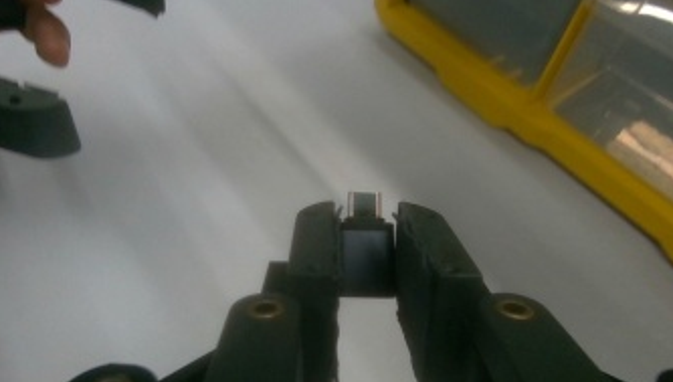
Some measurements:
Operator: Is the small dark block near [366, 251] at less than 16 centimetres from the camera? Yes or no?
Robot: Yes.
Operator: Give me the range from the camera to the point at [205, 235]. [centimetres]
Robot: About 22.9 centimetres from the camera.
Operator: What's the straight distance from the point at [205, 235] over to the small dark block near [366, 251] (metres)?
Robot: roughly 0.158 metres
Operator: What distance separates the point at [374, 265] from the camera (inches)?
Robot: It's roughly 3.6 inches from the lens.
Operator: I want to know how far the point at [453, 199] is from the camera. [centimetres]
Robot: 25.1 centimetres from the camera.
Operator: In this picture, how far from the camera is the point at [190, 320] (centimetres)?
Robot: I'd say 20.2 centimetres.
